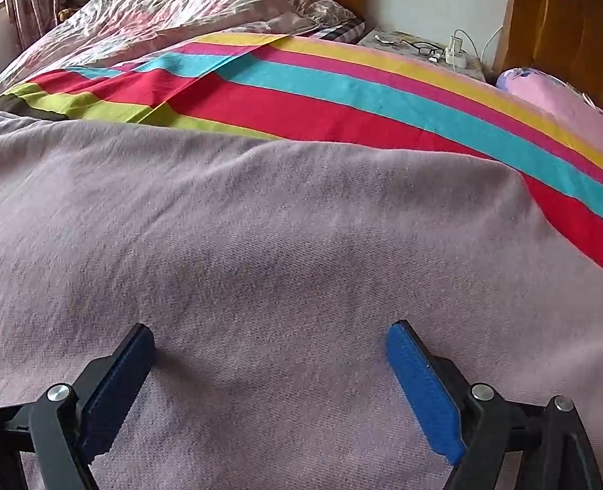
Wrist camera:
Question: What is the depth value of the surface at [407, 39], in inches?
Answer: Estimated at 42.5 in.

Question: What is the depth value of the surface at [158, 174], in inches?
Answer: Estimated at 7.0 in.

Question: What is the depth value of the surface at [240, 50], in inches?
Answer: Estimated at 13.1 in.

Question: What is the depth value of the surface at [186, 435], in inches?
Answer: Estimated at 3.9 in.

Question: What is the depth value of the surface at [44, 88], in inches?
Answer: Estimated at 11.8 in.

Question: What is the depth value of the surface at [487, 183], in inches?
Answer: Estimated at 6.2 in.

